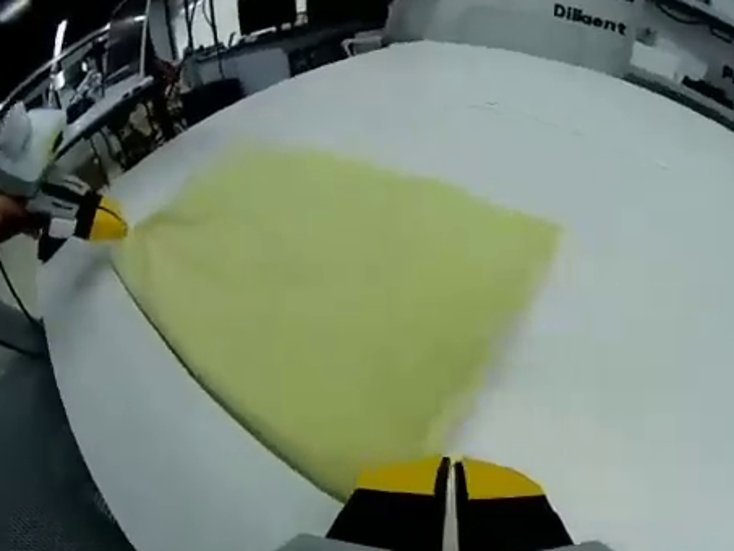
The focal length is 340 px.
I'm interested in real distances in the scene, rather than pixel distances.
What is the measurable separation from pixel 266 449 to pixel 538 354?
146mm

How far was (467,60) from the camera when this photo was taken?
2.172ft

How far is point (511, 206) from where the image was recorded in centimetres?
24.6

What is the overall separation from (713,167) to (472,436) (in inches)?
22.01

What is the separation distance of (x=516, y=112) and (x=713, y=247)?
1.004 ft

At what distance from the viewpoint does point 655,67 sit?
109.4cm

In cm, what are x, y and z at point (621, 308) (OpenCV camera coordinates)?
(15.5, 1.9, 16.7)

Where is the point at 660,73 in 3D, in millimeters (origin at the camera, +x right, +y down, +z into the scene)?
(1489, -1190, 1097)

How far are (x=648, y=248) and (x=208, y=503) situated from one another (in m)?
0.336

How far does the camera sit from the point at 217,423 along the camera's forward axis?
155 millimetres

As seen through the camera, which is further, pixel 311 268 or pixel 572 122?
pixel 572 122

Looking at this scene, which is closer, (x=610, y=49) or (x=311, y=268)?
(x=311, y=268)

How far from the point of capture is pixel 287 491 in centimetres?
12.8

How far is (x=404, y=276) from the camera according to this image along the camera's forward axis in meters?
0.204

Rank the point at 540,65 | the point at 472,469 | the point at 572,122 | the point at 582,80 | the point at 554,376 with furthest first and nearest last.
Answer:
the point at 540,65
the point at 582,80
the point at 572,122
the point at 554,376
the point at 472,469

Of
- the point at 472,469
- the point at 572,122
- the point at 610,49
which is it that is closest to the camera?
the point at 472,469

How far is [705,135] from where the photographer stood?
0.396 m

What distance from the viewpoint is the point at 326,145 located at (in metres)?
0.361

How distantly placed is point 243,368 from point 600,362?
0.195 m

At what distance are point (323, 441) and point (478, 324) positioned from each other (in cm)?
10.0

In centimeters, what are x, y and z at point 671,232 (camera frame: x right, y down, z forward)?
(26.0, -4.5, 20.8)

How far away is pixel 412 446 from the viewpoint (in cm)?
13.5

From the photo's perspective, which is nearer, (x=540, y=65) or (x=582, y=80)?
(x=582, y=80)
